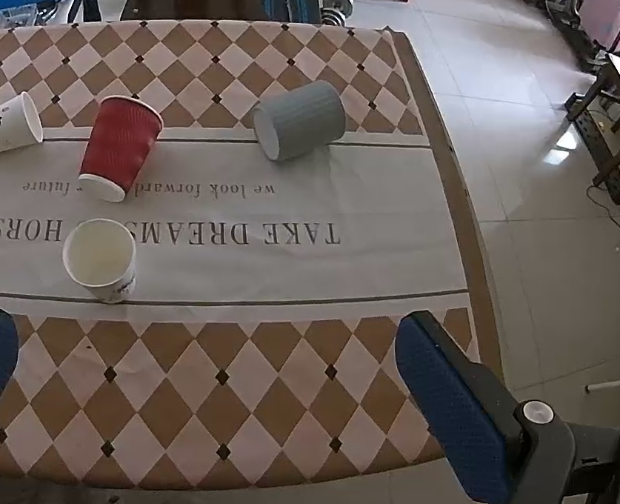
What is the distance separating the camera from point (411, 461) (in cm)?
49.0

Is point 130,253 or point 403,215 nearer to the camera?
point 130,253

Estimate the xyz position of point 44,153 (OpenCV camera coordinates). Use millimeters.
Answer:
(-354, -127, 530)

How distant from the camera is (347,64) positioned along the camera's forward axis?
71.5cm

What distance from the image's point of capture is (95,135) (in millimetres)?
487

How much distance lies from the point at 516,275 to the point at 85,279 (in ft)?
4.715

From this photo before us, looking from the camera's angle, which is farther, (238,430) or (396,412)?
(396,412)

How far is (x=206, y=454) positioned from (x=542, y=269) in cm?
145.6

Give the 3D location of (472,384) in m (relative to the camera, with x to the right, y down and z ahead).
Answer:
(0.037, 0.029, 0.093)

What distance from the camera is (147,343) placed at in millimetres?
475

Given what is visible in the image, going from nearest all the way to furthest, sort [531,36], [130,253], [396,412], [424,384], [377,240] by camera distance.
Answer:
[424,384], [130,253], [396,412], [377,240], [531,36]

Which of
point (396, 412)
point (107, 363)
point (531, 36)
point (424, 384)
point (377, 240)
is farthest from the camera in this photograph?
point (531, 36)

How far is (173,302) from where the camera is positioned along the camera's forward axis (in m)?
0.500

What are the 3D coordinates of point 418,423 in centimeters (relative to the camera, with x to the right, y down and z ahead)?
(13.6, 20.4, 51.0)

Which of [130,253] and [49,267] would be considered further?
[49,267]

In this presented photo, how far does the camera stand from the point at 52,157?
0.531m

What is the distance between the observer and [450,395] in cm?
9.7

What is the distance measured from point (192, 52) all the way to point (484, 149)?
137.5cm

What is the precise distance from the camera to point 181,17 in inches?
44.50

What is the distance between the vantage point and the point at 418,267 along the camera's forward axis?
23.30 inches

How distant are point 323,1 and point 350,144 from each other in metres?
1.450

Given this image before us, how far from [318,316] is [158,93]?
389 millimetres

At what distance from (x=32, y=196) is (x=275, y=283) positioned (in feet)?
1.080
